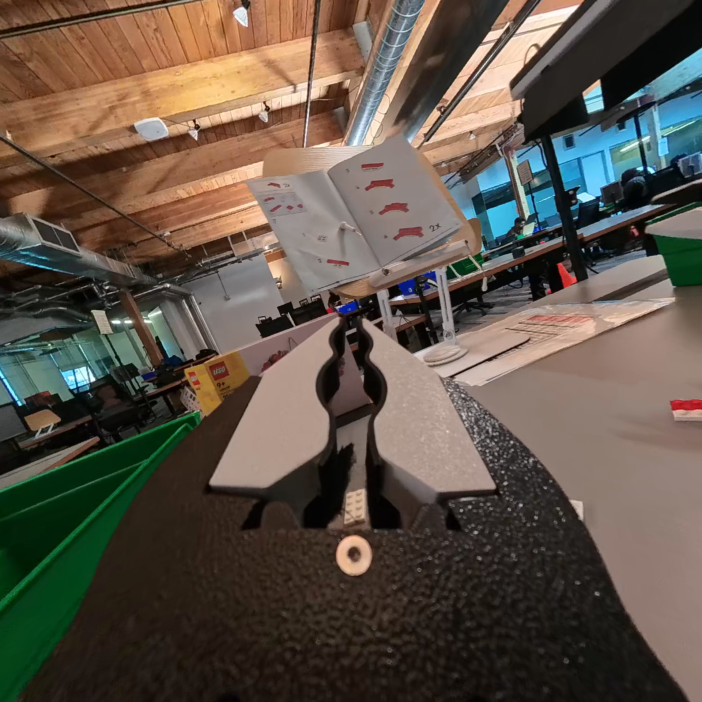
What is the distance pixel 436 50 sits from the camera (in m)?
2.63

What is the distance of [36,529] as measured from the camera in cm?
27.4

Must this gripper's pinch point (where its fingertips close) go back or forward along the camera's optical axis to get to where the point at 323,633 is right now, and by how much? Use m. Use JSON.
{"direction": "back", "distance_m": 0.111}

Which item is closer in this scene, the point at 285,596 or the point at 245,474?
the point at 285,596

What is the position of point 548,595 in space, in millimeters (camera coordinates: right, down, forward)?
(30, 38, 45)

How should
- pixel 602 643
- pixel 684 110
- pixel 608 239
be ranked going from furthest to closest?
pixel 684 110, pixel 608 239, pixel 602 643

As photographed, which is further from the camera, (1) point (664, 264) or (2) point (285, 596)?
(1) point (664, 264)

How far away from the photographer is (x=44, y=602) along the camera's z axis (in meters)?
0.11

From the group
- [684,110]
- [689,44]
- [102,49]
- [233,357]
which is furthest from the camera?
[684,110]

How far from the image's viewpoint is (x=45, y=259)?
137.57 inches

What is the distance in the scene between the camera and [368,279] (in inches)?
15.70

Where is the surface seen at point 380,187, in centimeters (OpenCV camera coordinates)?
(4.1, -23.3, 42.0)

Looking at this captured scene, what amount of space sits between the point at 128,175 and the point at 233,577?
520.1 centimetres

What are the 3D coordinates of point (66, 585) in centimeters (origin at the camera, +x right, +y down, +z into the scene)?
(-11.6, 9.6, 12.0)

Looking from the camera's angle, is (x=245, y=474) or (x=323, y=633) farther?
(x=245, y=474)

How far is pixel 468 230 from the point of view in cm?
54.0

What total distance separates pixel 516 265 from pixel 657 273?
1622mm

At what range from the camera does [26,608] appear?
10.5 centimetres

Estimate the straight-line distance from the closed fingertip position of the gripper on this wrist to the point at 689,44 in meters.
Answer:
0.81

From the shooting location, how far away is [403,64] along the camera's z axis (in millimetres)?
2963

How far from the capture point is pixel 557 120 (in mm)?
597

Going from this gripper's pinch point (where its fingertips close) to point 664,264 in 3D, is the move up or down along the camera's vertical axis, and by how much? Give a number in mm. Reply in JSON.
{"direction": "up", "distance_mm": 148}

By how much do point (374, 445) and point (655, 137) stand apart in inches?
290.38

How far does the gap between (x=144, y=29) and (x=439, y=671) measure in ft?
12.57

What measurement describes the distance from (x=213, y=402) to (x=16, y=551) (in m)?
0.21

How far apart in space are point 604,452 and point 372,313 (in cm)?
391.8

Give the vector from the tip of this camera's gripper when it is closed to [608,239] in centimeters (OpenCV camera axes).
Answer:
(323.3, -138.7, 354.4)
